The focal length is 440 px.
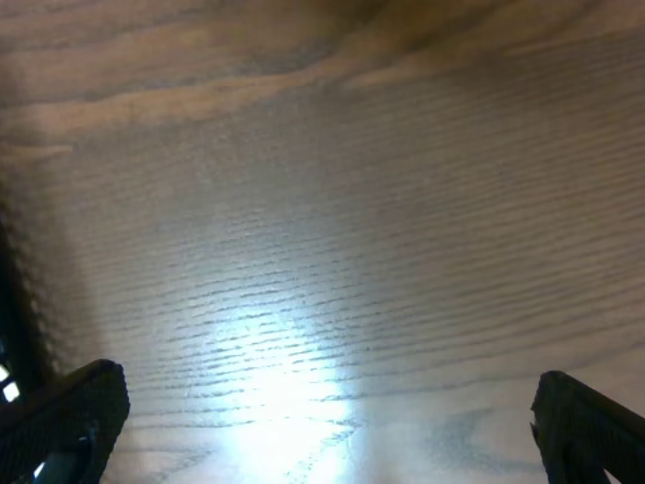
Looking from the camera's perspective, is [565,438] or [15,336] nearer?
[565,438]

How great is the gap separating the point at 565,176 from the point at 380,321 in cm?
11.6

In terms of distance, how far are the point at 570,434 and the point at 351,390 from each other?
16.8 cm

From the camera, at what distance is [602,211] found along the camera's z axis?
212 millimetres

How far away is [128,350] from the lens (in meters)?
0.24

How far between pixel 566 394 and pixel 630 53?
0.19m

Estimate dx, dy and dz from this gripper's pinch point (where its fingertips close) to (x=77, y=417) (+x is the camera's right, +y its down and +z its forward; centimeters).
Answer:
(-4.6, -0.2, -1.4)

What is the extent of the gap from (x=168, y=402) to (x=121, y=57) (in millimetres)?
185

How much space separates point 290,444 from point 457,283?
5.19 inches

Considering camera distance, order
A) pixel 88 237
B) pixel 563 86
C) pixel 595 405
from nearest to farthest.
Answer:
pixel 595 405, pixel 563 86, pixel 88 237

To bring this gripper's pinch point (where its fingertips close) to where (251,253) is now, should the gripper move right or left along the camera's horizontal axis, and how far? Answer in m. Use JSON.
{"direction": "left", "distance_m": 0.037}

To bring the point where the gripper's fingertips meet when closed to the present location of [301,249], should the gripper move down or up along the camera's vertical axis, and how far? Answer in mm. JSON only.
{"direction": "up", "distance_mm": 31}

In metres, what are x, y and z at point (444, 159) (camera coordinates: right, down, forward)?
(0.059, -0.040, 0.211)

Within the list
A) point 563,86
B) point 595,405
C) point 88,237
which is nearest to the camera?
point 595,405

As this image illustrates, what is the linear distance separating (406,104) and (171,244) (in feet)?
0.45

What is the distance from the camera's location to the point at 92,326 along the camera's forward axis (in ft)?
0.79

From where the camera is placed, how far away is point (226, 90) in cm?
20.9

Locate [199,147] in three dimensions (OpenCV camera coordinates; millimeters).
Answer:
(-61, -47, 216)

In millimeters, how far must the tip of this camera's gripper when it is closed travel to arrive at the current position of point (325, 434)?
170

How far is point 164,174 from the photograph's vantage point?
0.22 metres

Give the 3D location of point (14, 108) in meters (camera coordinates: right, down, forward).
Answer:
(-0.154, -0.067, 0.217)

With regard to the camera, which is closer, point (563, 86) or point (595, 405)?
point (595, 405)

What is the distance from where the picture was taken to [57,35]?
208 mm

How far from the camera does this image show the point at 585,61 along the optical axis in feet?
0.65

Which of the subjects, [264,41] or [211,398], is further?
[211,398]

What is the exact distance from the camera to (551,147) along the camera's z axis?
0.678 ft

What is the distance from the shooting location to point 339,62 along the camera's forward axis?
20.4cm
